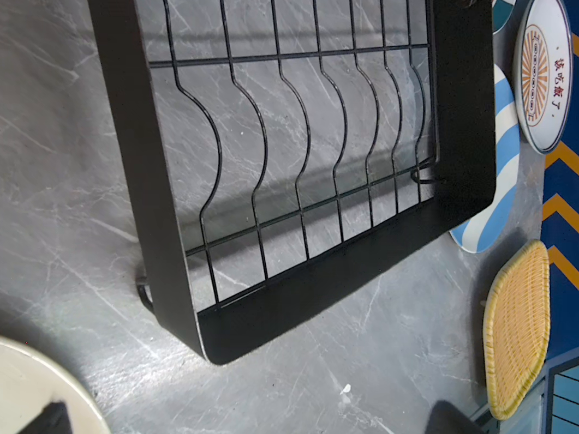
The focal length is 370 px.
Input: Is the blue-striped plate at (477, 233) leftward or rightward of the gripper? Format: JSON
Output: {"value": "right"}
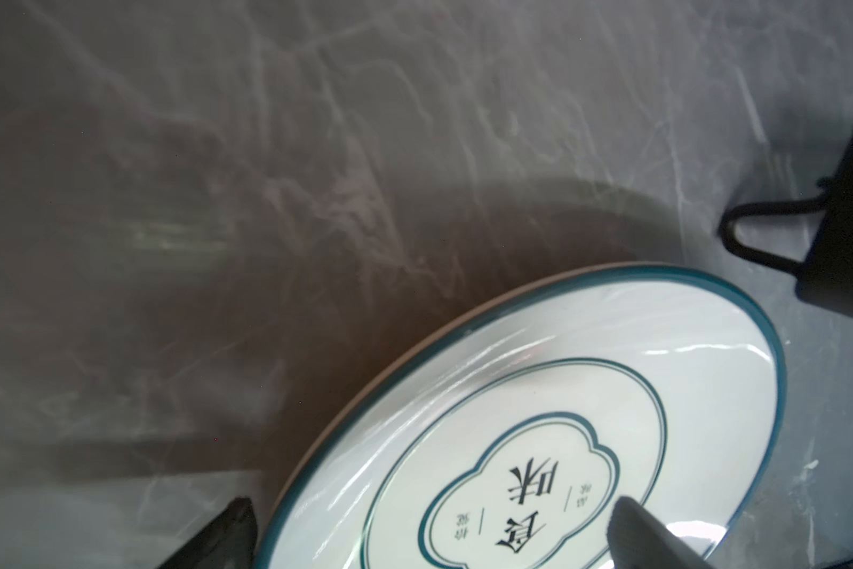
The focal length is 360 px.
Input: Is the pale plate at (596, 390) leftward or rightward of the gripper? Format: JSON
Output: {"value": "right"}
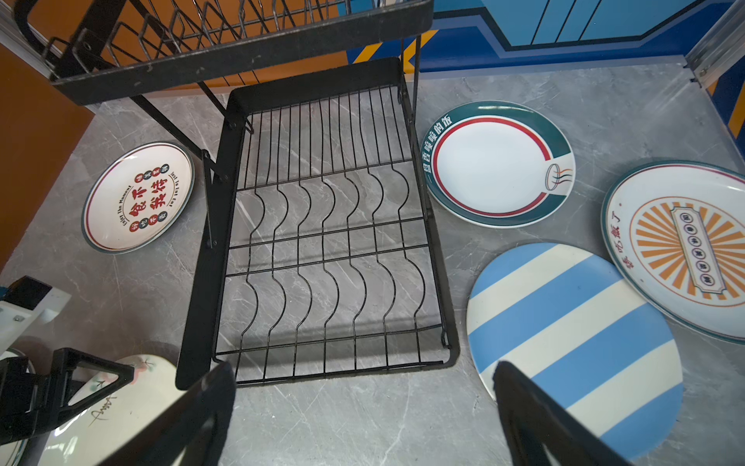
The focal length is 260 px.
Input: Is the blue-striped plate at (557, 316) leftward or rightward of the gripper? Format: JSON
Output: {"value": "right"}
